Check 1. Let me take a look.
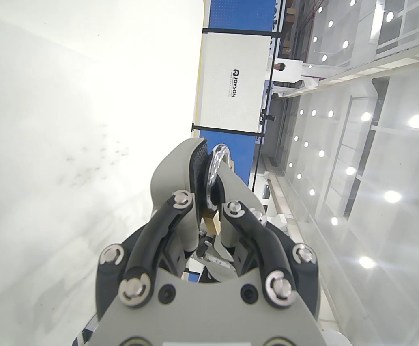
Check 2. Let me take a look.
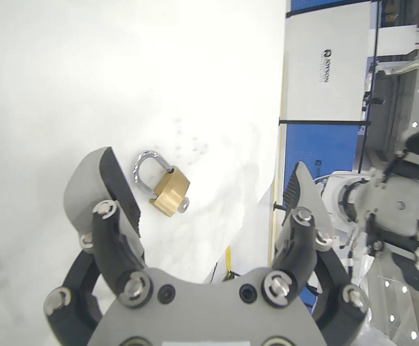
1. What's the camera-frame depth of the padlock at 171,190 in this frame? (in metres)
0.20m
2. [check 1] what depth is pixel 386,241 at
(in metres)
6.27m
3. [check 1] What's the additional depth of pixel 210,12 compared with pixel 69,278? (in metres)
2.22m
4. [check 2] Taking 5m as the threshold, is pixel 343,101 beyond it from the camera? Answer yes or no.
No
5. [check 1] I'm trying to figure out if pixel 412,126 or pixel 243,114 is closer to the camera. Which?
Pixel 243,114
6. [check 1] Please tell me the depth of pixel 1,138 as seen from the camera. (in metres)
0.13m
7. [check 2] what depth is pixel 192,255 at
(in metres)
0.30m
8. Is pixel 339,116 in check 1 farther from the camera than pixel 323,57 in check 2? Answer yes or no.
Yes
